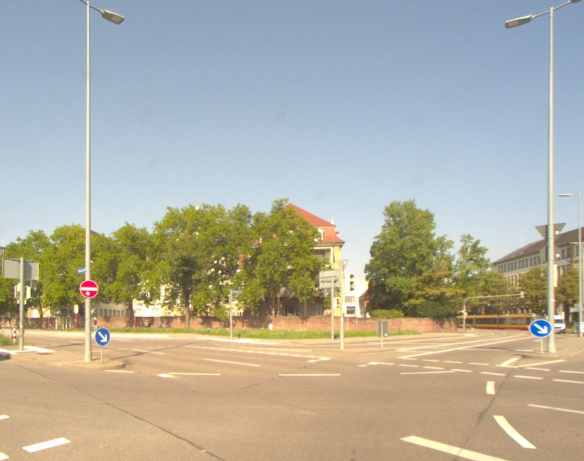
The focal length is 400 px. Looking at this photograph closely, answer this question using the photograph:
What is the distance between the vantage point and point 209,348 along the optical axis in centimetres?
1868

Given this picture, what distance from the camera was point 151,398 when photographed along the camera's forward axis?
7.24 meters

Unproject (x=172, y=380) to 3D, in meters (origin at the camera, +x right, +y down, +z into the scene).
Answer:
(-3.08, 3.78, 9.37)

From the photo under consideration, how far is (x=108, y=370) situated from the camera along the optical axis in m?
10.5

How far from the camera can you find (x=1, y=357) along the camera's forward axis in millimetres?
14360

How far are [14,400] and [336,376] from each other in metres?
7.60

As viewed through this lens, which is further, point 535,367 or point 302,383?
point 535,367

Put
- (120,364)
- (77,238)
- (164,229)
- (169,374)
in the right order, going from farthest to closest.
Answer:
(77,238) → (164,229) → (120,364) → (169,374)

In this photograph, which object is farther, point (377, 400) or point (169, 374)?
point (169, 374)

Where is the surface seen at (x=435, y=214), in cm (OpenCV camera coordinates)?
(2746, -232, 8744)

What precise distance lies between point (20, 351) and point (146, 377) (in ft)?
39.8

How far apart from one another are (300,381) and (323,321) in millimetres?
48536

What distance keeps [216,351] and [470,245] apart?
59.7 metres

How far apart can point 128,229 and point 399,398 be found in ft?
183

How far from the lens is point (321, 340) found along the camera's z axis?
1153 inches

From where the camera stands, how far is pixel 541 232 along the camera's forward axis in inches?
641

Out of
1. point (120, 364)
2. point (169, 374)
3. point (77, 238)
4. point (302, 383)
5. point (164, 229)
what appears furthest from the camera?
point (77, 238)

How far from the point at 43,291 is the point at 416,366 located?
71620mm

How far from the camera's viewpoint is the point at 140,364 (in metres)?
12.5

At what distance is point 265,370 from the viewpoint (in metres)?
11.1

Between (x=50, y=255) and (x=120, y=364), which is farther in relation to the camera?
(x=50, y=255)

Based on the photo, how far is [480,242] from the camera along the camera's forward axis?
67483 millimetres

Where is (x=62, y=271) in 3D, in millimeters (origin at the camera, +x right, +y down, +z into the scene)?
(-42947, 6904, 68124)
